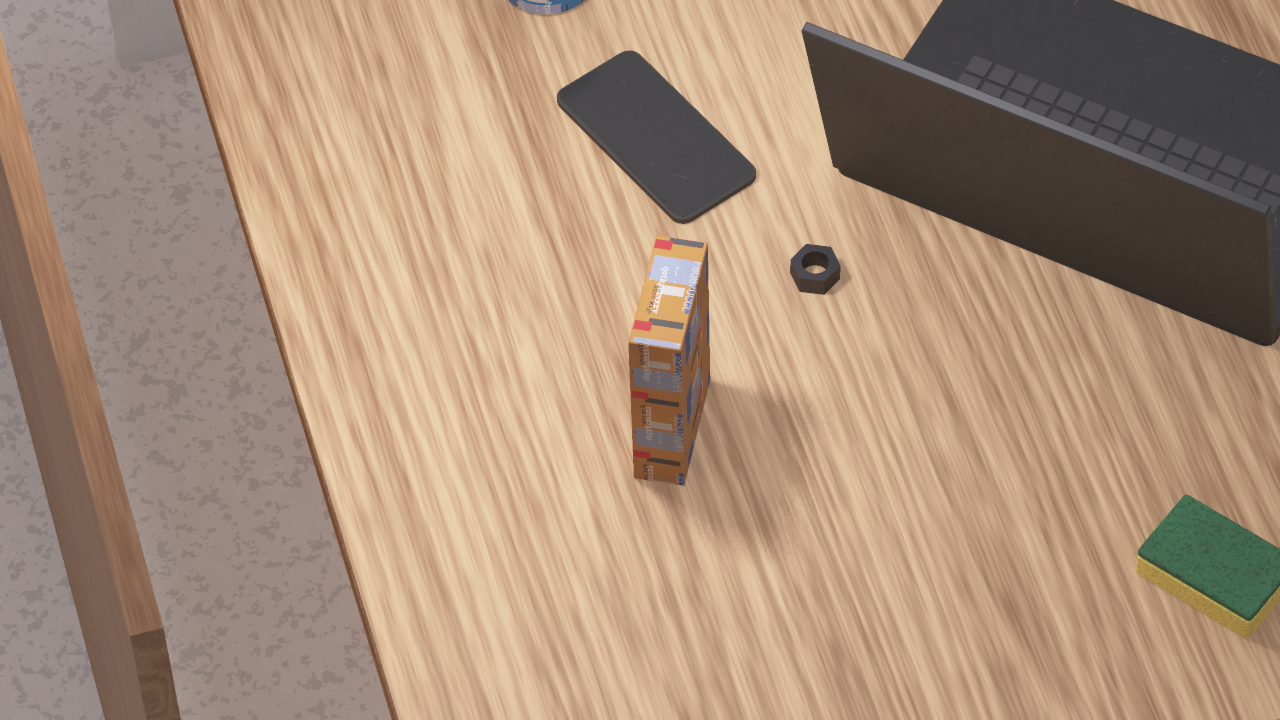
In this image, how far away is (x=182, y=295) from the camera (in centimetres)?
425.4

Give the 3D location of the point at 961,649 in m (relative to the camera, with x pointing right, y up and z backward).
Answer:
(0.223, -0.201, -3.254)

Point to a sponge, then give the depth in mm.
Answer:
[1213,565], 3256 mm

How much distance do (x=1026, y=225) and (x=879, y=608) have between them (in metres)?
0.327

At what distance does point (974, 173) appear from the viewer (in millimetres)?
3378

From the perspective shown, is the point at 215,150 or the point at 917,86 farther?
the point at 215,150

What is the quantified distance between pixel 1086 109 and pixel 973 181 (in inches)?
6.67

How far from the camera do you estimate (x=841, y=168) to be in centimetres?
349.4

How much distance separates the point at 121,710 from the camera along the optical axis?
10.978 feet

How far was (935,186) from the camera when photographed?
343.6 centimetres

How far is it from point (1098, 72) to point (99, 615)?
0.861 meters

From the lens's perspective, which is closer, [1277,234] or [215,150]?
[1277,234]

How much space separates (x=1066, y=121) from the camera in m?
3.514

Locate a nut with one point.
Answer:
[815,259]

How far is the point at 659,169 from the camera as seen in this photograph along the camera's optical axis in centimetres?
350.2

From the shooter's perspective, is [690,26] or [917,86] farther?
[690,26]

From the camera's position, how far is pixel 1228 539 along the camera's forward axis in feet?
10.724

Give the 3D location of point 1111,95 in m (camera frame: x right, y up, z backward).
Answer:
(0.354, 0.199, -3.529)

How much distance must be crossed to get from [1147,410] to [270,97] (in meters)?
0.712
